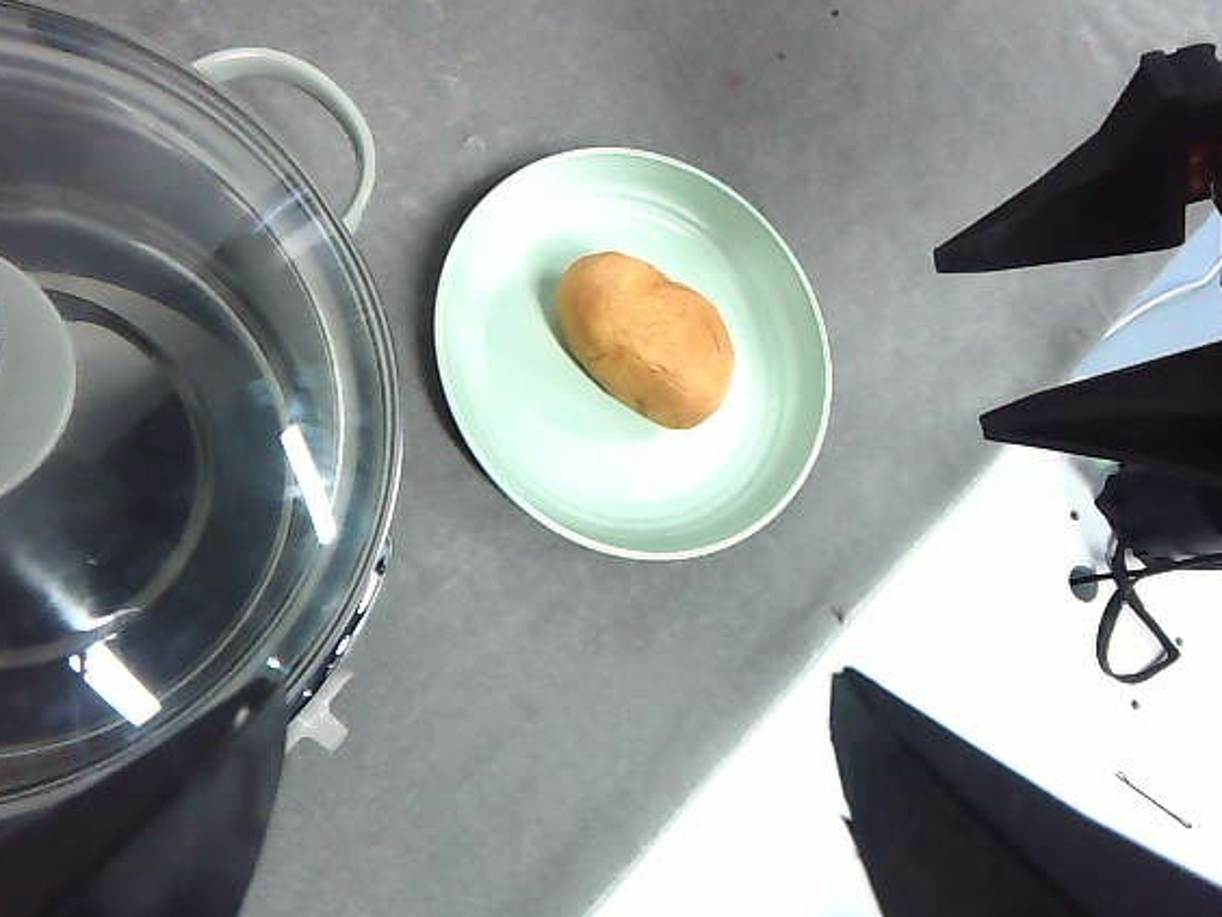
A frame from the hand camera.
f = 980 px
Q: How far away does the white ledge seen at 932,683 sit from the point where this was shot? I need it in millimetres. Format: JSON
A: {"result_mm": 505}
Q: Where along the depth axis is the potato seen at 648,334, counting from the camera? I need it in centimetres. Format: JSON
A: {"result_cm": 44.1}
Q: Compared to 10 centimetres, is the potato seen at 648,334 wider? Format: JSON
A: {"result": false}
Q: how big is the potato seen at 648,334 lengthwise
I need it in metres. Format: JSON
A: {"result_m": 0.095}
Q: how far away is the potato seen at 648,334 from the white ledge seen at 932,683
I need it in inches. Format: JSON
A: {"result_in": 9.3}
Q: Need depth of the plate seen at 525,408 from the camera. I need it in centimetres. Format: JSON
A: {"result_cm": 46.5}
